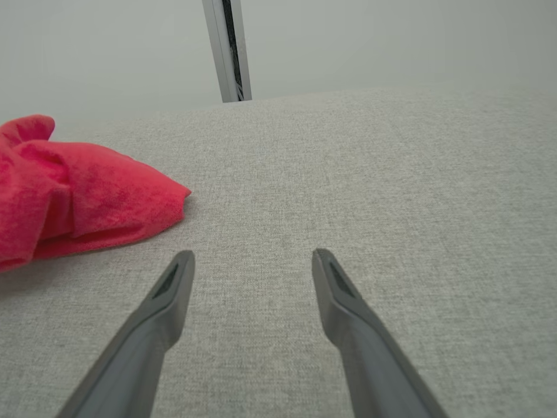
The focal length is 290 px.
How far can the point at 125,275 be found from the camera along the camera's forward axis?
0.15 meters

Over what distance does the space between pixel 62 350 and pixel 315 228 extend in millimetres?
139

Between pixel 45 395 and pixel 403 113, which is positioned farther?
pixel 403 113

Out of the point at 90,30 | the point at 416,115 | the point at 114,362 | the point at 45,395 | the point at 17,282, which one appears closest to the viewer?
the point at 114,362

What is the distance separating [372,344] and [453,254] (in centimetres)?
10.5

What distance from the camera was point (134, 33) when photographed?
552 mm

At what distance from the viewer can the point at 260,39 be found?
23.03 inches

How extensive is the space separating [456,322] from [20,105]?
86.6 cm

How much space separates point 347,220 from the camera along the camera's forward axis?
0.558 feet

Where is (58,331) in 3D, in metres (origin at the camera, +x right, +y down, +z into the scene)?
(-0.105, 0.058, 0.124)

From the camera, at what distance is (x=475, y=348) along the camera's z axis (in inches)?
4.59

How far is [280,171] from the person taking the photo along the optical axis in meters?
0.21

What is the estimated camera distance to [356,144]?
0.781 ft

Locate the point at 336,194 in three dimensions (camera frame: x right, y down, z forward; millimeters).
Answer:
(36, -9, 188)

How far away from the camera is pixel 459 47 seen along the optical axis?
0.59m

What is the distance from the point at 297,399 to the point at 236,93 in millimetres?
638

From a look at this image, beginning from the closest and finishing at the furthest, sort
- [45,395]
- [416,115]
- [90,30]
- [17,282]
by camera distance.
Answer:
[45,395] → [17,282] → [416,115] → [90,30]

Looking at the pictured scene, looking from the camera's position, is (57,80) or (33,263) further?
(57,80)

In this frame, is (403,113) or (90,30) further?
(90,30)

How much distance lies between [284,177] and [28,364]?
6.88 inches

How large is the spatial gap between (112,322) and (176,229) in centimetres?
6.3

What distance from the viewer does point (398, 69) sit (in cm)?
61.7

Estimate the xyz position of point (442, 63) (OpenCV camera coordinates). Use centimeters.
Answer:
(31.6, -28.0, 61.0)
